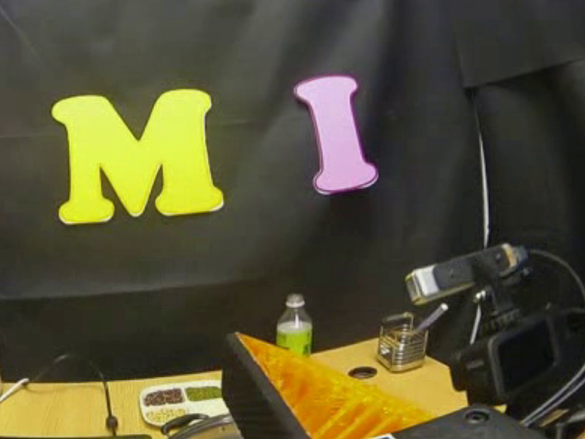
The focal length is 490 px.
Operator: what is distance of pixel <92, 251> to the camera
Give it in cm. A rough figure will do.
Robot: 89
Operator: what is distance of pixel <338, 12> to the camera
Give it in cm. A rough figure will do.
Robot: 106
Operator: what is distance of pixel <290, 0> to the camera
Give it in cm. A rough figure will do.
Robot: 101
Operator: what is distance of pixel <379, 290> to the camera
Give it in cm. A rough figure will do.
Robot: 108
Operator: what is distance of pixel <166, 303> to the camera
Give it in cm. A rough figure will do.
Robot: 95
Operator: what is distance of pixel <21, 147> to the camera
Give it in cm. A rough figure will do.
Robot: 82
